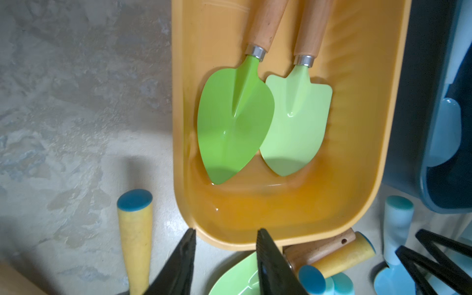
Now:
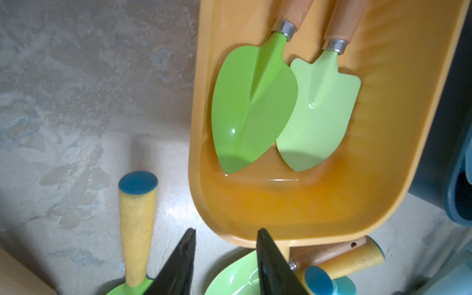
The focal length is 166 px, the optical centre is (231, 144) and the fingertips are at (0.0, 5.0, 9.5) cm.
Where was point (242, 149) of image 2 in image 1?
[228, 160]
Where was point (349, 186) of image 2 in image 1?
[330, 186]
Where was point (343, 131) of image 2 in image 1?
[321, 136]
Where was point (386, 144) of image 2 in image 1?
[357, 145]
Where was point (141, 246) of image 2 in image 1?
[142, 258]
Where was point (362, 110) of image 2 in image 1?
[337, 115]
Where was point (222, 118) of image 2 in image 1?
[207, 134]
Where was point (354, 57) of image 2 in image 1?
[324, 68]
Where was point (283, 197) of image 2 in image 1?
[272, 201]
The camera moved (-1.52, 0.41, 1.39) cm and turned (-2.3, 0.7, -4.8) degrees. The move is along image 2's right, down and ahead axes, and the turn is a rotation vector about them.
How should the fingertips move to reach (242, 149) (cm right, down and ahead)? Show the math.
Same point in image 1: (228, 160)
Lens distortion: small
Without the rotation = (228, 160) rotated by (2.3, -0.7, 4.8) degrees = (225, 153)
Shift in x = 225 − 242 = -17 px
Pixels from centre = 225 − 231 = -6 px
Depth = (focal length × move right − pixels from centre × move ahead) / shift = (166 × (-1.52) − (-6) × 1.39) / (-17) = (-252.32 − (-8.34)) / (-17) = -243.98 / (-17) = 14.4 cm
Right of the camera = (x − centre x) × depth / focal length = (242 − 231) × 14.4 / 166 = 1.0 cm
Down from the camera = (y − centre y) × depth / focal length = (149 − 144) × 14.4 / 166 = 0.4 cm
From the fingertips = (right, down, depth) − fingertips = (1.0, 0.4, 14.4) − (0.0, 5.0, 9.5) = (1.0, -4.6, 4.9) cm
Would closing now pinch that exact spot? no
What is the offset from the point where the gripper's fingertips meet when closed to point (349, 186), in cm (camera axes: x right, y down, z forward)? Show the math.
Same point in image 1: (330, 186)
Lens distortion: small
Without the rotation = (330, 186) rotated by (2.3, -0.7, 4.8) degrees = (323, 187)
Shift in x = 323 − 349 = -26 px
Pixels from centre = 323 − 231 = 92 px
Depth = (focal length × move right − pixels from centre × move ahead) / shift = (166 × (-1.52) − 92 × 1.39) / (-26) = (-252.32 − 127.88) / (-26) = -380.2 / (-26) = 14.6 cm
Right of the camera ≈ 10.4 cm
Down from the camera ≈ 3.5 cm
From the fingertips = (right, down, depth) − fingertips = (10.4, 3.5, 14.6) − (0.0, 5.0, 9.5) = (10.4, -1.5, 5.1) cm
Would closing now pinch that exact spot? no
